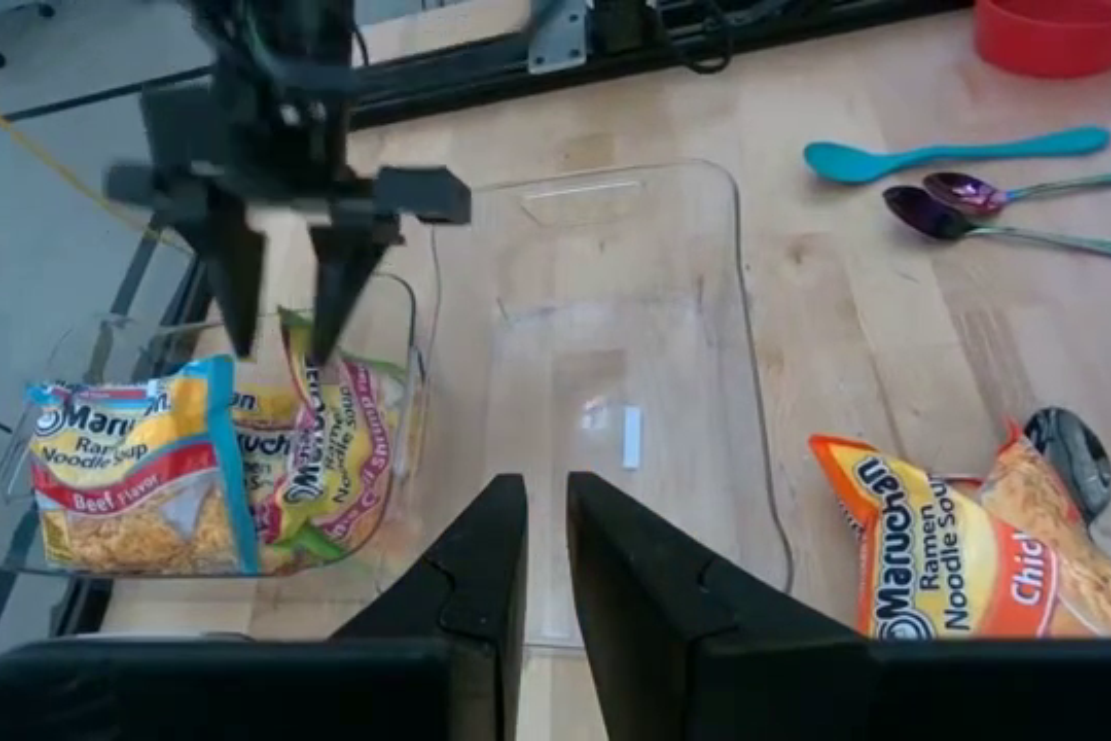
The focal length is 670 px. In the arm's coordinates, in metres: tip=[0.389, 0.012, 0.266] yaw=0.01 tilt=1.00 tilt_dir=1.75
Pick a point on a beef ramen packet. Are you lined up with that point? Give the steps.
Beef ramen packet: pixel (132, 464)
Going straight down, the gripper lands at: (640, 734)
Offset right in the image ≈ -0.238 m
Offset up in the image ≈ 0.118 m
Image right, in the arm's axes = (cos(yaw), sin(yaw)) = (cos(0.01), sin(0.01)) = (1.000, 0.010)
Image up, in the arm's axes = (-sin(yaw), cos(yaw)) = (-0.010, 1.000)
Move = offset right × image right + offset up × image up = -0.238 × (1.000, 0.010) + 0.118 × (-0.010, 1.000) = (-0.239, 0.116) m
Goal = tip + move = (0.389, 0.012) + (-0.239, 0.116) = (0.150, 0.128) m
Length of the move = √((-0.239)² + 0.116²) = 0.266 m
Lined up (within 0.02 m)? 0.266 ≥ 0.02, so no
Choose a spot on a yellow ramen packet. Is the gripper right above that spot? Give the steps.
Yellow ramen packet: pixel (336, 431)
Going straight down, the gripper lands at: (640, 734)
Offset right in the image ≈ -0.127 m
Offset up in the image ≈ 0.126 m
Image right, in the arm's axes = (cos(yaw), sin(yaw)) = (cos(0.01), sin(0.01)) = (1.000, 0.010)
Image up, in the arm's axes = (-sin(yaw), cos(yaw)) = (-0.010, 1.000)
Move = offset right × image right + offset up × image up = -0.127 × (1.000, 0.010) + 0.126 × (-0.010, 1.000) = (-0.128, 0.125) m
Goal = tip + move = (0.389, 0.012) + (-0.128, 0.125) = (0.261, 0.137) m
Length of the move = √((-0.128)² + 0.125²) = 0.179 m
Lined up (within 0.02 m)? 0.179 ≥ 0.02, so no
